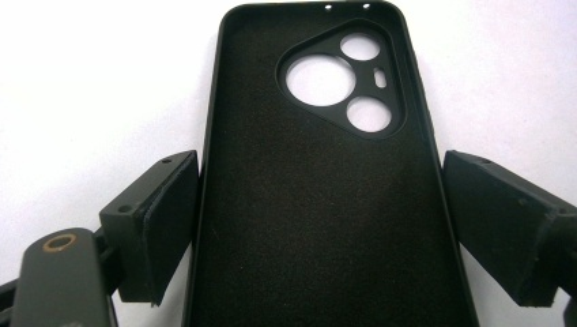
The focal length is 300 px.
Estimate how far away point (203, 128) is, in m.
0.10
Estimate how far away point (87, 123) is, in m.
0.12
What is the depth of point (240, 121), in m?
0.10
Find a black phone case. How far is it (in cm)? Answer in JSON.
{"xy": [327, 250], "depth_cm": 8.2}
